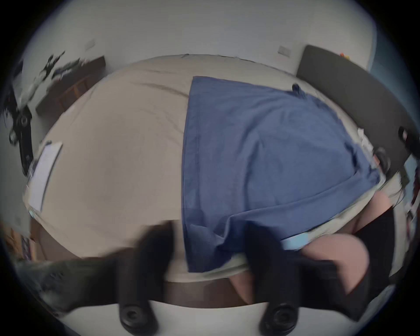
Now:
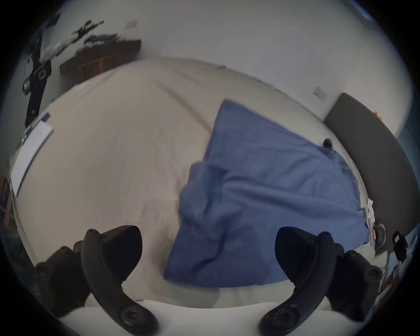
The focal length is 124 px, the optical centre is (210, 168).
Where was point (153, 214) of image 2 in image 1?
[164, 144]
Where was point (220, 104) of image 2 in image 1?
[191, 81]
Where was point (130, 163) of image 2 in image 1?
[140, 127]
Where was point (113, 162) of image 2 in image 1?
[127, 131]
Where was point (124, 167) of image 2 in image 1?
[136, 130]
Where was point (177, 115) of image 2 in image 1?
[162, 95]
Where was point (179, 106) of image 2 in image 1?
[161, 90]
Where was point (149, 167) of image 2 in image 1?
[154, 124]
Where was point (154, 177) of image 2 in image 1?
[159, 127]
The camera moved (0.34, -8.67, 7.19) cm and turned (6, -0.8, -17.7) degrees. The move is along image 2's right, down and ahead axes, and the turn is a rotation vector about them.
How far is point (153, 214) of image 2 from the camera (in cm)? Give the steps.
In image 1: (164, 144)
Lens distortion: too large to triangulate
Depth by eye ≈ 11.7 cm
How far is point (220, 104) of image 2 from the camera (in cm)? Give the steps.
In image 1: (191, 81)
Lens distortion: too large to triangulate
Depth by eye ≈ 31.3 cm
